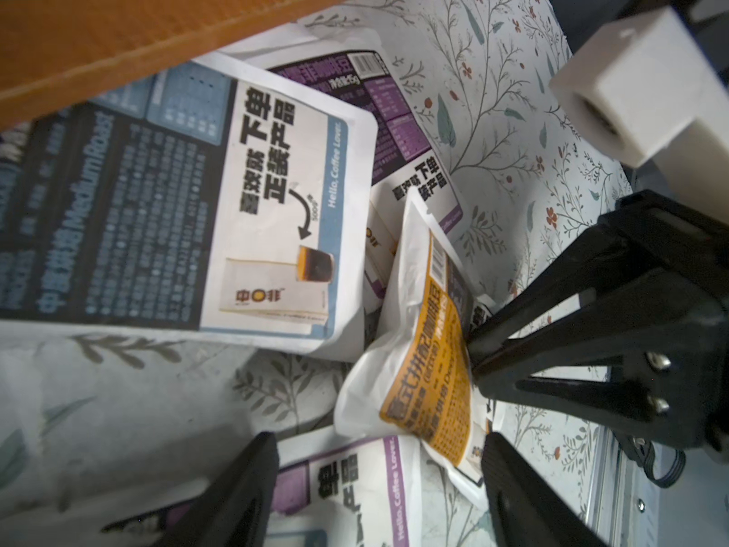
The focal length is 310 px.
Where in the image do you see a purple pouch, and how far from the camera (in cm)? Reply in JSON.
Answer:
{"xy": [357, 488], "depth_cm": 11.8}

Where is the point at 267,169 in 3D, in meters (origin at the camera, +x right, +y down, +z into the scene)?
(-0.032, -0.032, 0.103)

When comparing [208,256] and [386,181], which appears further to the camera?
[386,181]

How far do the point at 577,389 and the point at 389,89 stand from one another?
0.491ft

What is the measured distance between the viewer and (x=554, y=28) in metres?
0.35

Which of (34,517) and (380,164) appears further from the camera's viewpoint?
(380,164)

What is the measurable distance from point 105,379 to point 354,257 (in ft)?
0.26

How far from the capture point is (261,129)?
0.10 m

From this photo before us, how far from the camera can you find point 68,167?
0.08 metres

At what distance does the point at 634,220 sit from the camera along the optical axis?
122 mm

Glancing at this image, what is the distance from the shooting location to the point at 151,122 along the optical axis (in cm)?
8.8

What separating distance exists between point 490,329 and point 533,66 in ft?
0.93

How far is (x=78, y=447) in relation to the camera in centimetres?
7.9

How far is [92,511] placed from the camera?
7.9 centimetres

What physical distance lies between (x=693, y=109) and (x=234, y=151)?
12.2cm

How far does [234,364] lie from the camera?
0.334ft

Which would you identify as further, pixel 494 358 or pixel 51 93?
pixel 494 358

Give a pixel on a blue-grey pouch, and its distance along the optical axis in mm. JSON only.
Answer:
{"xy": [272, 213], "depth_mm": 101}

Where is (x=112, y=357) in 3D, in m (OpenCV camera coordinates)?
(-0.068, 0.021, 0.086)
